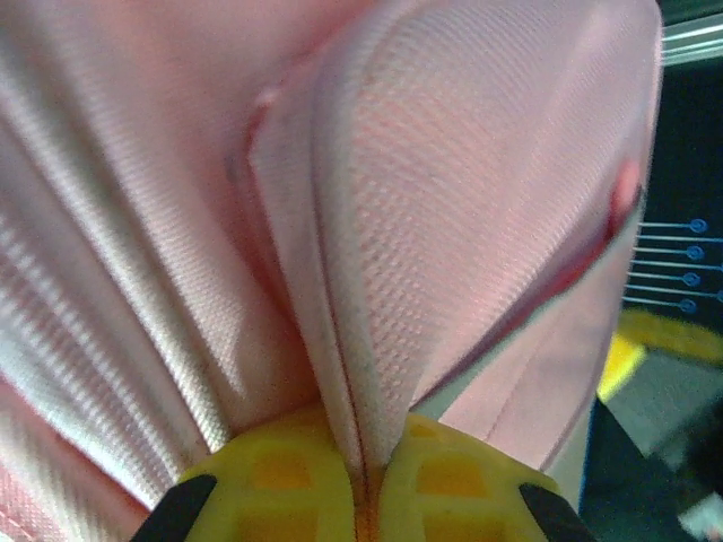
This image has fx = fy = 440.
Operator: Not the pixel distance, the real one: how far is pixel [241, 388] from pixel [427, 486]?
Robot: 1.4 inches.
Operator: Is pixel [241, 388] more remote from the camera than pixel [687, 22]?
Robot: No.
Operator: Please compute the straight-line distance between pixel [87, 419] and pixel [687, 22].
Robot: 31.1 inches.
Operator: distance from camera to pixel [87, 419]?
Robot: 2.8 inches.
